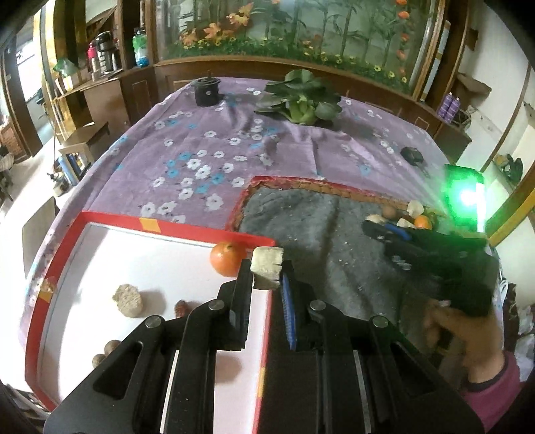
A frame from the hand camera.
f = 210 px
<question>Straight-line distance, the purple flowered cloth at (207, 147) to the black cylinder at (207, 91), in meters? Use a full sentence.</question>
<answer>As the crow flies, the purple flowered cloth at (207, 147) to the black cylinder at (207, 91) is 0.194 m.</answer>
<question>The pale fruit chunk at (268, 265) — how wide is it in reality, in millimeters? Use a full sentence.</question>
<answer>The true width of the pale fruit chunk at (268, 265) is 16 mm.</answer>
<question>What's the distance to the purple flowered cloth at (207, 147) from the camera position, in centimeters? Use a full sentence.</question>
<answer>The camera is separated from the purple flowered cloth at (207, 147) by 32.5 cm.</answer>
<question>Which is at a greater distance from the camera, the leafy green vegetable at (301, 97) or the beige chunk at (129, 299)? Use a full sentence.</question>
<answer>Of the leafy green vegetable at (301, 97) and the beige chunk at (129, 299), the one sitting further away is the leafy green vegetable.</answer>
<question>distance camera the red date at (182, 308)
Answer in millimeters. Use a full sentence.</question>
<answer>The red date at (182, 308) has a depth from the camera of 153 mm.</answer>
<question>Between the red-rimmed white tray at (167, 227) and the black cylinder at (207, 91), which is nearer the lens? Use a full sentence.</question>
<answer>Between the black cylinder at (207, 91) and the red-rimmed white tray at (167, 227), the one closer to the camera is the red-rimmed white tray.</answer>
